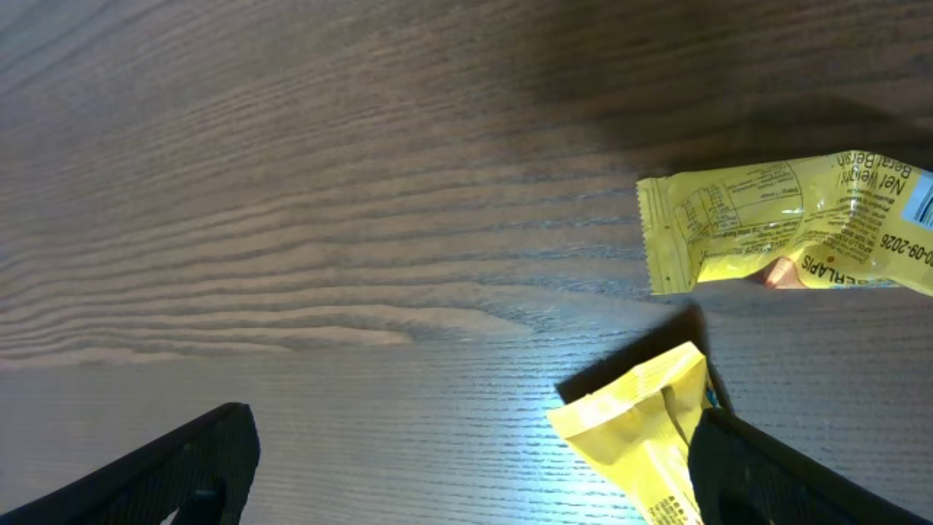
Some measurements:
<question>What three-part shift, in the hand's frame, reaches the yellow packet seen at [827, 216]? In centimetres, please. Positive means right and down and forward.</question>
<answer>[11, -2, 6]</answer>
